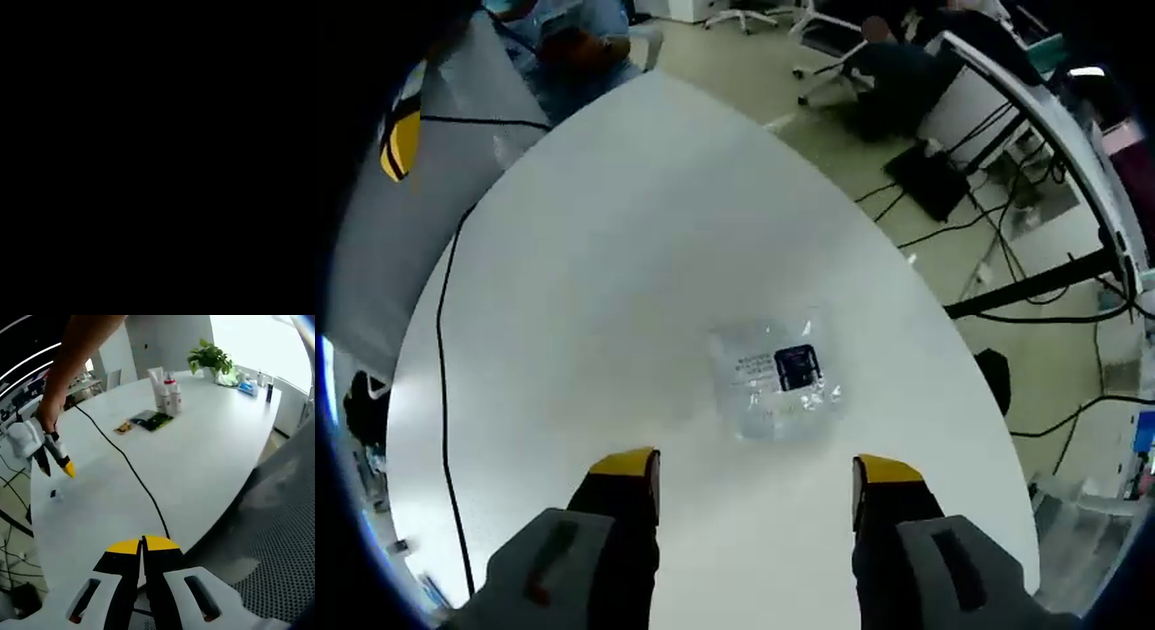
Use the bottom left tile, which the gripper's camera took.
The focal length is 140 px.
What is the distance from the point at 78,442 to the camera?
18.11 inches

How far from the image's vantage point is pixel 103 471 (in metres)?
0.34

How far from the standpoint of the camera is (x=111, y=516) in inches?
9.88

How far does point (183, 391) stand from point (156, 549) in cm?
82.0

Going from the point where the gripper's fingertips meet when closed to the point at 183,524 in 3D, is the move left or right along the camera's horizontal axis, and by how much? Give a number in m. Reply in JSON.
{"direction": "right", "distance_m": 0.065}

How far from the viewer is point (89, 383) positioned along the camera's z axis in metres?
2.05

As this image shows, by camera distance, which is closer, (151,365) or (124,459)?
(124,459)

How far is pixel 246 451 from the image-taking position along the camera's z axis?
330 millimetres

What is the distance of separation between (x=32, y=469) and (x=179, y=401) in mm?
638

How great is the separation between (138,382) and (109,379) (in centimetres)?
70.1

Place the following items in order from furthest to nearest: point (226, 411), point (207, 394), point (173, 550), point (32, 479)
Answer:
point (207, 394) > point (226, 411) > point (32, 479) > point (173, 550)

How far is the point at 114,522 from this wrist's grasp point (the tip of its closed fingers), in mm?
142

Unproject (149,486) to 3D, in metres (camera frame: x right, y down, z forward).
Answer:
(-0.017, 0.030, 0.291)

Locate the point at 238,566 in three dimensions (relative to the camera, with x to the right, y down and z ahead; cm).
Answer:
(14.0, 15.2, 16.3)

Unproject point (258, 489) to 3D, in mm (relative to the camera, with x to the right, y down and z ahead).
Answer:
(229, 38, 250)

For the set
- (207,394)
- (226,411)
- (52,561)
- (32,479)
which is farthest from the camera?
(207,394)

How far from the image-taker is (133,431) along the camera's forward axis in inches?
17.46

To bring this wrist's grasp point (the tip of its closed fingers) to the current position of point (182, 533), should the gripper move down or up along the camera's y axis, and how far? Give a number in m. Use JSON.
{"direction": "down", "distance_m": 0.052}

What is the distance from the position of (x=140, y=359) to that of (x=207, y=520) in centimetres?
387.8

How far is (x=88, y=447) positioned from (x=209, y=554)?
1.485ft

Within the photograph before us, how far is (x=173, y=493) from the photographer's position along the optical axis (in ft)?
0.90

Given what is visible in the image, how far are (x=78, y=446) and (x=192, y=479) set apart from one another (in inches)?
15.99

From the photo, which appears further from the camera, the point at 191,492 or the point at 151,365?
the point at 151,365

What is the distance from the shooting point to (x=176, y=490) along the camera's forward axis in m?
0.28

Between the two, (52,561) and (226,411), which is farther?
(226,411)

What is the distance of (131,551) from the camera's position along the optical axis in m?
0.08

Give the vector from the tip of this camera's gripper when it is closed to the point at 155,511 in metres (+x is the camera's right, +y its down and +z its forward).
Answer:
(0.013, 0.022, 0.129)
